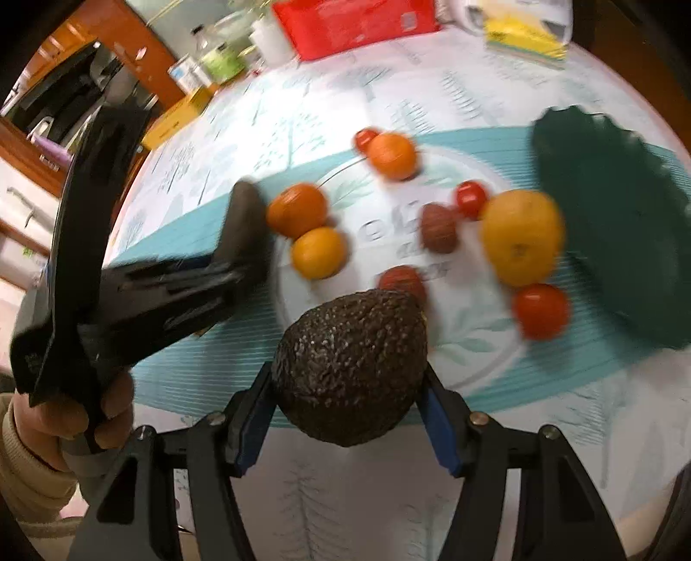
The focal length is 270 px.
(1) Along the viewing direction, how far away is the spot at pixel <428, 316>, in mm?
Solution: approximately 155 mm
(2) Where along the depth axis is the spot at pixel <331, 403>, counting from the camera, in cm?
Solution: approximately 8.3 cm
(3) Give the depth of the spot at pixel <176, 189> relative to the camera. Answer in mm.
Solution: approximately 310 mm
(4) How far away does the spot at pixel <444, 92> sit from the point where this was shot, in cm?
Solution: approximately 21.7 cm
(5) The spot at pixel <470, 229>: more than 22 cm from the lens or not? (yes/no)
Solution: no
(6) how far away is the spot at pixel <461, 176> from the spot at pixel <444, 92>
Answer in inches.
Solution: approximately 5.7 in
